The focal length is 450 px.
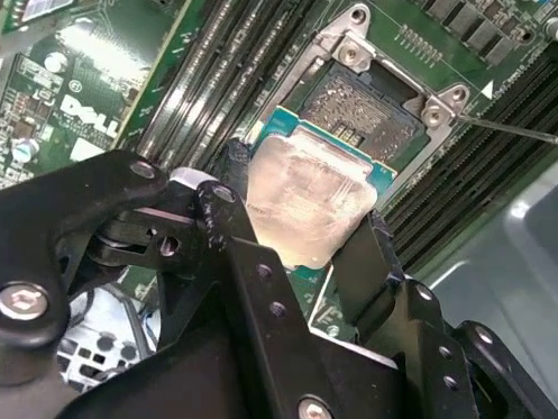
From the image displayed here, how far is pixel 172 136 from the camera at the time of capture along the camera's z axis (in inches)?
7.82

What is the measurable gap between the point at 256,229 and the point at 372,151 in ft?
0.267

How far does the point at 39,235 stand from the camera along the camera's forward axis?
0.071m

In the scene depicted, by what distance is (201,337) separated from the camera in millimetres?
74

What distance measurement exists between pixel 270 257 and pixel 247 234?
1.2 cm

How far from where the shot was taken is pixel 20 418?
5.4 centimetres

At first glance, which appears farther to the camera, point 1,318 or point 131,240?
point 131,240

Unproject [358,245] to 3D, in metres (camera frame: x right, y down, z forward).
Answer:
(0.026, 0.012, 0.146)

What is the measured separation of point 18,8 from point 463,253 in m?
0.218

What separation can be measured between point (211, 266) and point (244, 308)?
20mm

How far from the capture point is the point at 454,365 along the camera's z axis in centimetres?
9.1

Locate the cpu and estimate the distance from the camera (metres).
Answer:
(307, 201), 0.144 metres

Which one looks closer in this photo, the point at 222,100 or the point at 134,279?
the point at 222,100

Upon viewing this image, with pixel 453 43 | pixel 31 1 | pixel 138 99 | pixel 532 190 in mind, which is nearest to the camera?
pixel 31 1

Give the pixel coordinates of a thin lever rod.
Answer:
(542,137)

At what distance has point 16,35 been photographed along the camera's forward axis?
0.128 meters

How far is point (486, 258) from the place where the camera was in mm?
222

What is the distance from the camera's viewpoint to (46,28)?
14.8 centimetres

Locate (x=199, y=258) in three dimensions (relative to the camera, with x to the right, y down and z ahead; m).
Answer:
(-0.019, 0.012, 0.108)
